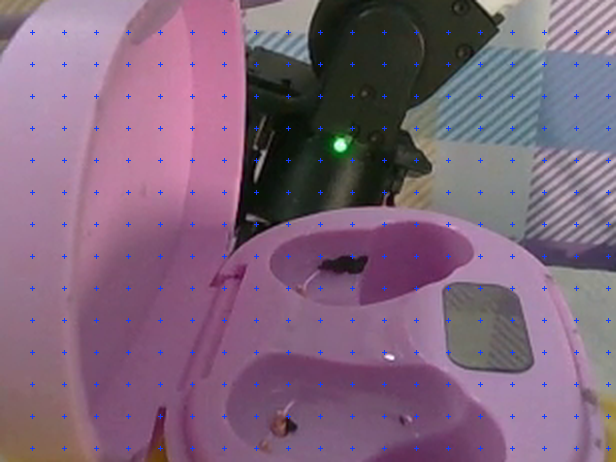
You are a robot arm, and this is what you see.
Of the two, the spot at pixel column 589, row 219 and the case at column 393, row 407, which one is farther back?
the spot at pixel column 589, row 219
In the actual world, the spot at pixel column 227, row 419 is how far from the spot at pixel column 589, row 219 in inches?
about 26.9 inches
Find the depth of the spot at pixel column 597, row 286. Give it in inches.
about 24.0 inches
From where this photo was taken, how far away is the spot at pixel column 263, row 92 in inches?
about 12.2 inches
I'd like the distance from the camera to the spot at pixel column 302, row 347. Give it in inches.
about 3.0 inches
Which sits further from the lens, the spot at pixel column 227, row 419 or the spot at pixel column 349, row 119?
the spot at pixel column 349, row 119
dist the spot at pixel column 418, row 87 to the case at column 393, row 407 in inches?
about 9.3 inches
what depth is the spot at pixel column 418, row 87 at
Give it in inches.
about 11.7 inches
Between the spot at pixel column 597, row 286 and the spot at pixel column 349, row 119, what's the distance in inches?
about 15.4 inches
